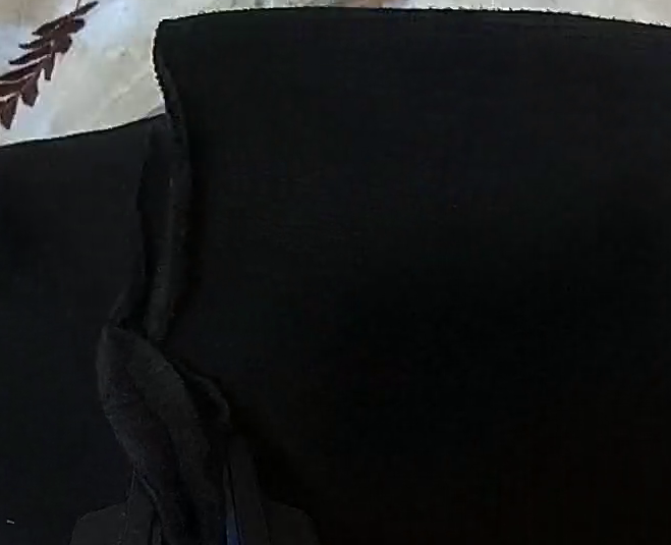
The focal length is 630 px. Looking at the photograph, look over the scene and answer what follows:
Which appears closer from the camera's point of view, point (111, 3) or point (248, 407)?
point (248, 407)

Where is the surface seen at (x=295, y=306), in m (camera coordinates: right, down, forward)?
(-0.008, 0.007, 0.131)

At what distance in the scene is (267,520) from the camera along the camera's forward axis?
92 millimetres

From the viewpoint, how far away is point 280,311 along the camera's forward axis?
13.2 centimetres

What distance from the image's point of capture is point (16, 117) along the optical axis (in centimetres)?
29.5

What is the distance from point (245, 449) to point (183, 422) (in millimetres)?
13

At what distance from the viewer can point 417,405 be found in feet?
0.389

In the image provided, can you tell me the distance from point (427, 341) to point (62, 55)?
0.917ft

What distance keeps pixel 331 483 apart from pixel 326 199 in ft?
0.199

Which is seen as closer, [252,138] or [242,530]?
[242,530]

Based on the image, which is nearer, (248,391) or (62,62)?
(248,391)

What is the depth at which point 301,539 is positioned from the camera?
0.293ft

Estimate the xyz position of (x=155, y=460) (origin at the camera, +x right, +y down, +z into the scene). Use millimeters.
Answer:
(-31, 34, 106)

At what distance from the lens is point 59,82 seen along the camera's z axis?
28.8 centimetres

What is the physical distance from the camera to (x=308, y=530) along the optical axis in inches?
3.61

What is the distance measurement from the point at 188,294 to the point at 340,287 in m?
0.036

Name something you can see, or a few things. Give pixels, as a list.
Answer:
- black pants (530, 391)

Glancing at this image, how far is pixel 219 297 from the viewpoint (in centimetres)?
13.7
